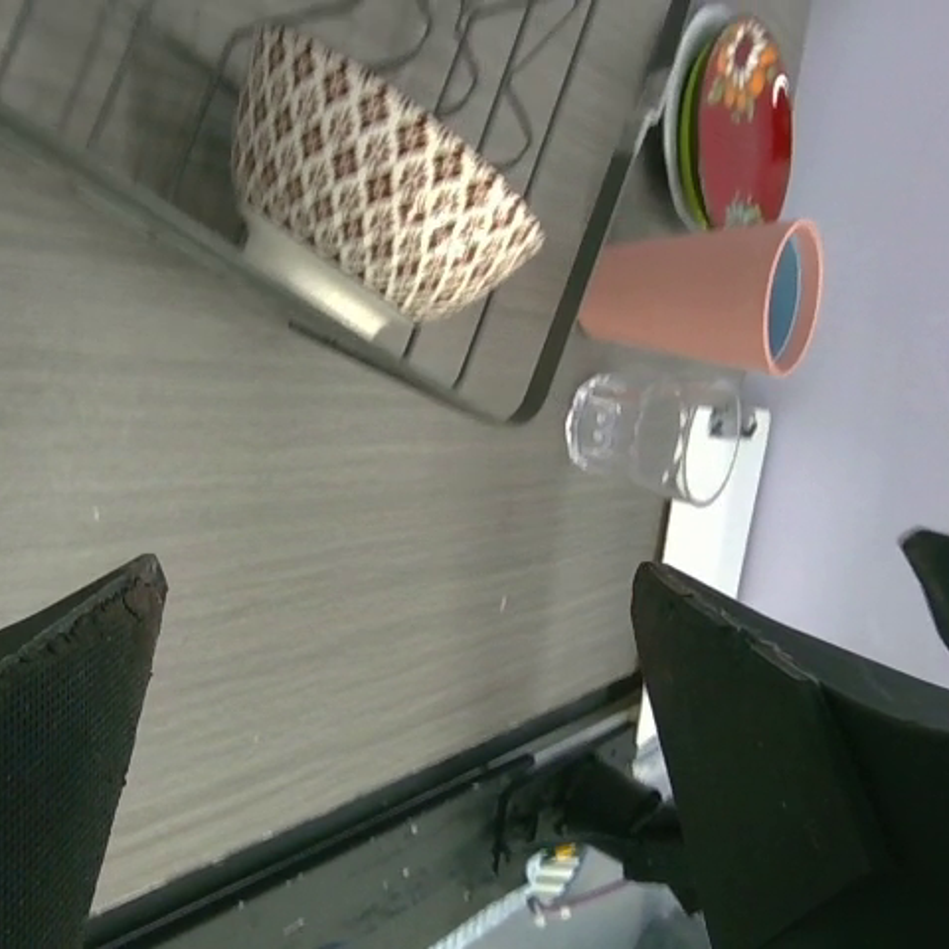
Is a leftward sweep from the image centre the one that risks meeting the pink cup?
no
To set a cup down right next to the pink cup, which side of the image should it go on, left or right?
right
